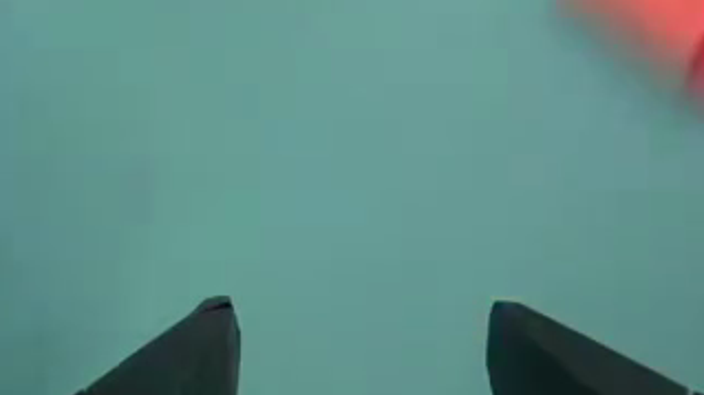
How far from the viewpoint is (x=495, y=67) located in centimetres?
25.0

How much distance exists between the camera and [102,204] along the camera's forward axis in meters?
0.186

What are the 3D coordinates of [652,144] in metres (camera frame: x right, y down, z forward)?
(0.113, -0.020, 0.278)

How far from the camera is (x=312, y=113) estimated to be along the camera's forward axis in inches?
8.55

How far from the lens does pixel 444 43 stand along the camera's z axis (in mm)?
242

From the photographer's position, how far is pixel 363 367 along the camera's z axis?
0.697ft

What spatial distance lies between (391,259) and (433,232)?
0.058ft

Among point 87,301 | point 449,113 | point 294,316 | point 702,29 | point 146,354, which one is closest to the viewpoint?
point 146,354

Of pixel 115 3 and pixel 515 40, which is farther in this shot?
pixel 515 40

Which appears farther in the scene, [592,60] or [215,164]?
[592,60]

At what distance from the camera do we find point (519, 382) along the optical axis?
0.094m

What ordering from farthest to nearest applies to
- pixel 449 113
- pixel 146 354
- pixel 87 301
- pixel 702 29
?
pixel 702 29
pixel 449 113
pixel 87 301
pixel 146 354

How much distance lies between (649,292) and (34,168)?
0.213 metres

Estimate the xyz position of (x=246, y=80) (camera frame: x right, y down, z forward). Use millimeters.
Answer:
(-31, -34, 209)

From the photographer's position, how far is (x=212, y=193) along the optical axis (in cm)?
20.0

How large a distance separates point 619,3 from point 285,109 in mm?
144

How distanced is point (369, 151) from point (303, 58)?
35 mm

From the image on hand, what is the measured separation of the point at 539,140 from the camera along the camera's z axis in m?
0.254

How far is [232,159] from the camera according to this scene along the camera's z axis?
20.4cm

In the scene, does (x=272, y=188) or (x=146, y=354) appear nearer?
(x=146, y=354)

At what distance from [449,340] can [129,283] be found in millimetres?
101

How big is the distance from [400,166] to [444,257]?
3.2cm

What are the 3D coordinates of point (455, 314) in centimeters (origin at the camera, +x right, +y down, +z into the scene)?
(3.2, 3.7, 22.9)
